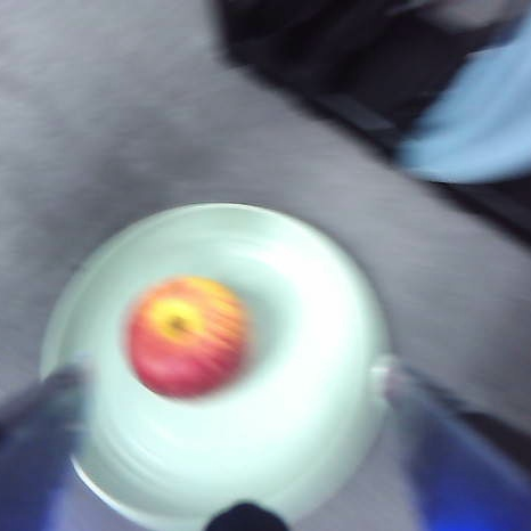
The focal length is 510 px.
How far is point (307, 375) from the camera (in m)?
0.32
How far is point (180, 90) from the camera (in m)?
0.40
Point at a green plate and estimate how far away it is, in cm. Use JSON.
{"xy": [278, 439], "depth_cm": 30.5}
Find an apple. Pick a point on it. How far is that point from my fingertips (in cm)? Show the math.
Where the fingertips would meet: pixel (237, 371), depth: about 13.4 cm
Apple: pixel (187, 325), depth: about 26.3 cm
Ahead = object depth - fingertip depth = 26.3 - 13.4 = 12.9 cm
Right of the fingertips: about -2.6 cm
Down from the fingertips: about 0.1 cm
Total distance = sqrt(ahead^2 + right^2 + down^2) = sqrt(12.9^2 + (-2.6)^2 + 0.1^2) = 13.2 cm
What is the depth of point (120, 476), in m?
0.30
